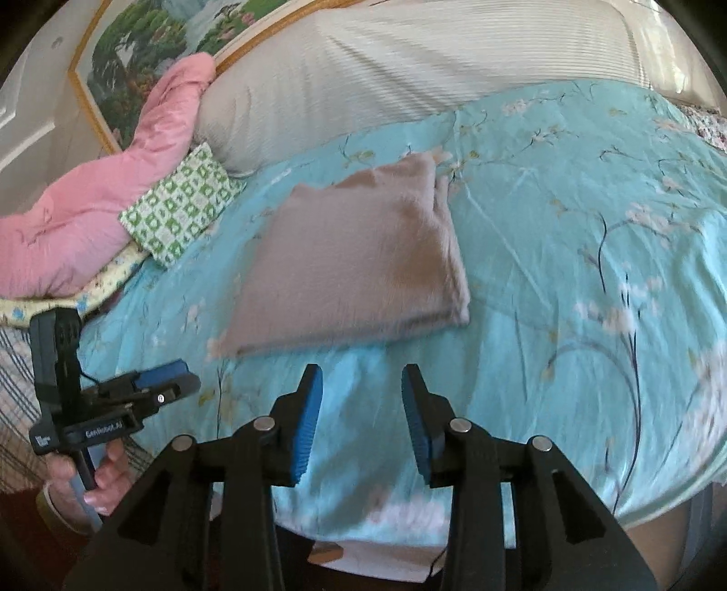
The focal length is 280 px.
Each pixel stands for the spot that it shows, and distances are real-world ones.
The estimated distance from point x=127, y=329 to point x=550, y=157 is 74.0 cm.
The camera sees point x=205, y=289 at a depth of 41.9 cm.
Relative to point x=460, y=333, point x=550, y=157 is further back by 8.7 cm.
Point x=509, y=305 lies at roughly 16.7 cm from the camera.
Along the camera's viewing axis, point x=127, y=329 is 40.1 cm out.
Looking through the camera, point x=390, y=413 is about 16.8 cm away.
